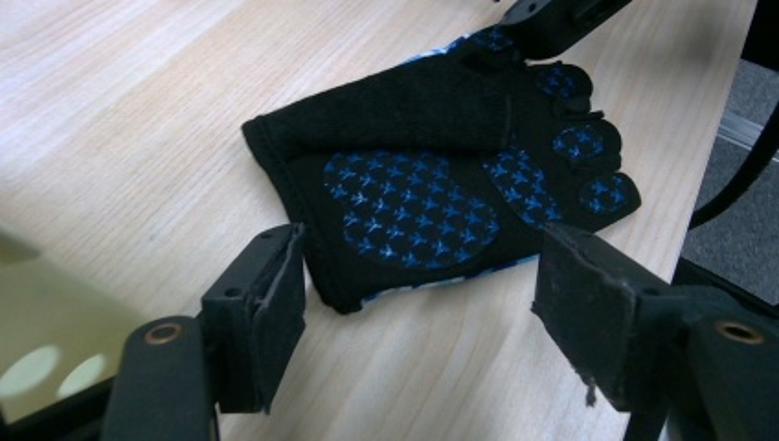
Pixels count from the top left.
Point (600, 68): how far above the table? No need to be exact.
~0 cm
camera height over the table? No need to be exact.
~11 cm
